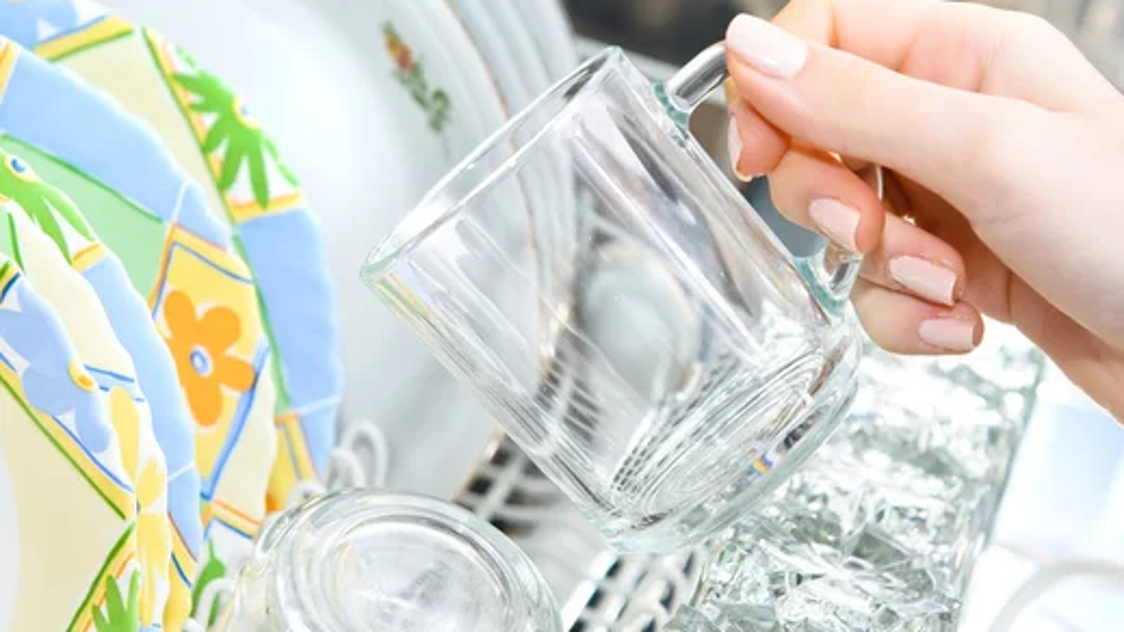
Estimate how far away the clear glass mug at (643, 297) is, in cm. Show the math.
Edge pixels: (508, 120), (813, 451)
Physical span ≈ 13.9 cm
Span in the image = sqrt((813 - 508)^2 + (451 - 120)^2) = 450 px
Focal length ≈ 1540 px
Depth = focal length * physical span / span in the image = 1540 * 13.9 / 450 = 47.6 cm
